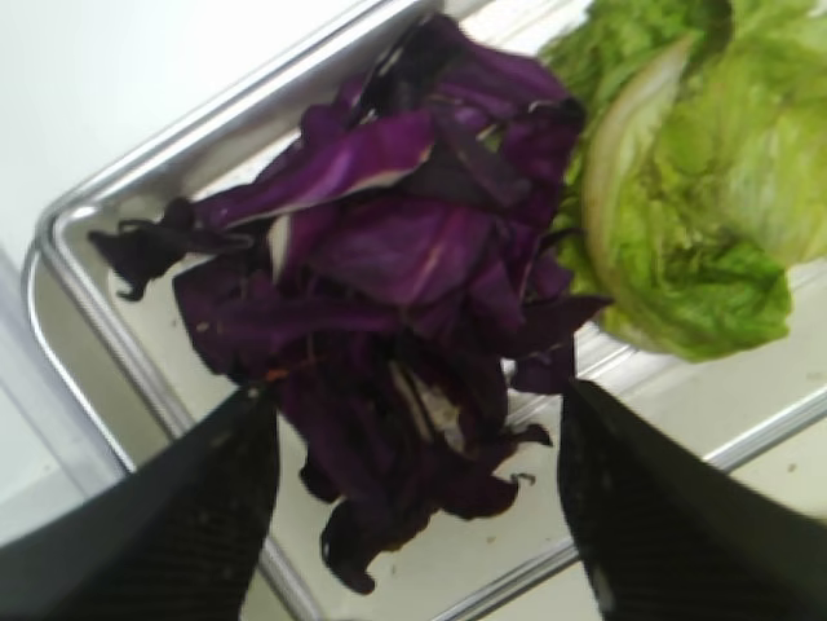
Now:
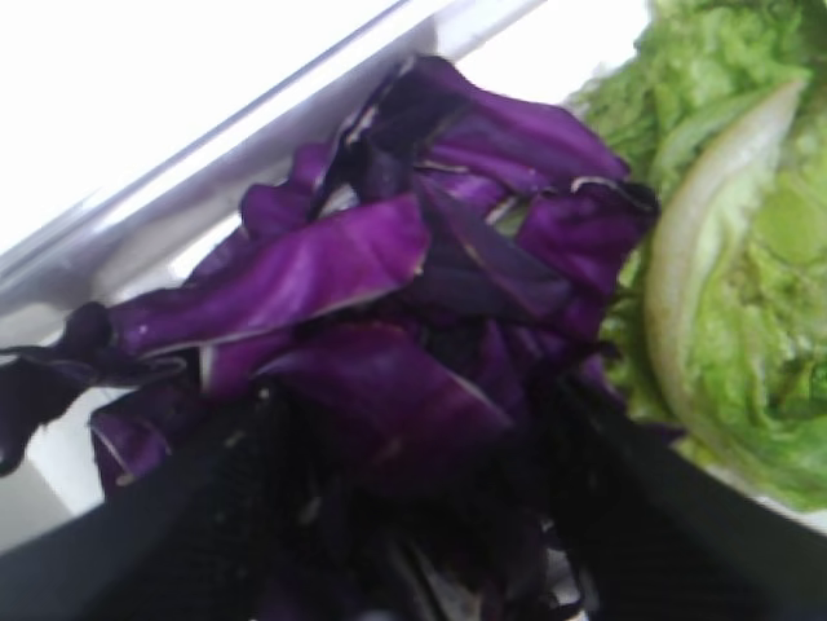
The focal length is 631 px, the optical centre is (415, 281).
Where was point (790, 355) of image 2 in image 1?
[688, 245]
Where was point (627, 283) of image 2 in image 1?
[570, 182]
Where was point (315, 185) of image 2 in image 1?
[353, 104]
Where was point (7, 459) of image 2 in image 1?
[134, 292]
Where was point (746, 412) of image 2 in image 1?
[650, 279]
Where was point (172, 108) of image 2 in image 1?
[242, 49]
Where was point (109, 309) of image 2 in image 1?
[192, 204]
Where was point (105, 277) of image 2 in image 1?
[190, 180]
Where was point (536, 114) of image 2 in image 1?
[512, 61]
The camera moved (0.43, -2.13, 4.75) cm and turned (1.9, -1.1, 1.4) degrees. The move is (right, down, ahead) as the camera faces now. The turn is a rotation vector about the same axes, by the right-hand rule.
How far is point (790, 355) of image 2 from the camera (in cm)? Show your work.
Match in image 1: (688, 245)
Lens distortion: small
Corrected for the turn = (688, 245) rotated by (-1.9, 1.1, -1.4) degrees = (701, 259)
Shift in y = 259 - 355 = -96 px
Pixels from centre = 259 - 281 = -22 px
Depth = (focal length · move down - pixels from centre · move ahead) / shift = (631 · (-2.13) - (-22) · 4.75) / (-96) = (-1344.03 - (-104.5)) / (-96) = -1239.53 / (-96) = 12.9 cm
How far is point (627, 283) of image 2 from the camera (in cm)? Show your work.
Match in image 1: (570, 182)
Lens distortion: small
Corrected for the turn = (570, 182) rotated by (-1.9, 1.1, -1.4) degrees = (580, 199)
Shift in y = 199 - 283 = -84 px
Pixels from centre = 199 - 281 = -82 px
Depth = (focal length · move down - pixels from centre · move ahead) / shift = (631 · (-2.13) - (-82) · 4.75) / (-84) = (-1344.03 - (-389.5)) / (-84) = -954.53 / (-84) = 11.4 cm
